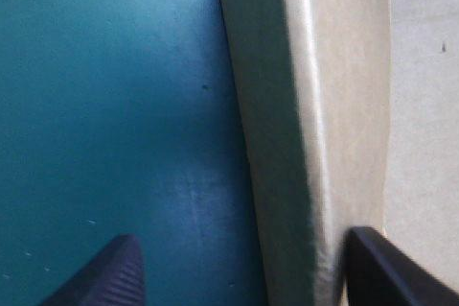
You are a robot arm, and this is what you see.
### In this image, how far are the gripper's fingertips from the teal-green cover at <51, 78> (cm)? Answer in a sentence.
The Euclidean distance from the gripper fingertips to the teal-green cover at <51, 78> is 11.6 cm.

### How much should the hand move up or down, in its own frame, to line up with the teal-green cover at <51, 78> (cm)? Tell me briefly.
Go 2.8 cm up.

